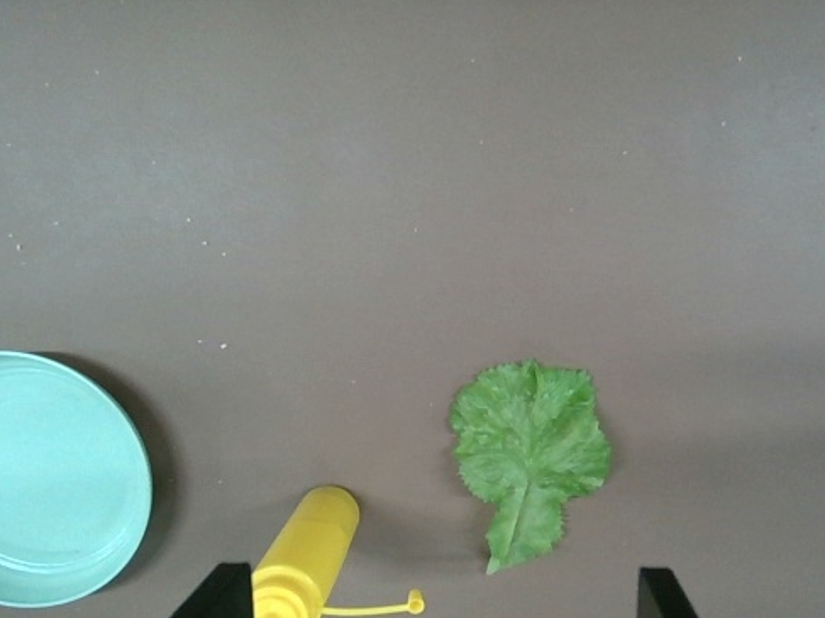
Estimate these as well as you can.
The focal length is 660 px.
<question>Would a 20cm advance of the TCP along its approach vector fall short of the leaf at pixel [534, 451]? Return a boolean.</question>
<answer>true</answer>
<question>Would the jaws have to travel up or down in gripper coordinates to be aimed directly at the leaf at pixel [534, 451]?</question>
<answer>down</answer>
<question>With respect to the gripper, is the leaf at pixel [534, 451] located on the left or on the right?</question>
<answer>right</answer>
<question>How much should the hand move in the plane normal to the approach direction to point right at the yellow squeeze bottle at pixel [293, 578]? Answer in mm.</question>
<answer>103mm to the left and 100mm down</answer>
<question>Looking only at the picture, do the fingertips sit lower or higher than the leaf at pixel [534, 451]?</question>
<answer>lower</answer>
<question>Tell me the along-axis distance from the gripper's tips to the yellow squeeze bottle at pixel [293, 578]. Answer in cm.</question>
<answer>20.3cm</answer>
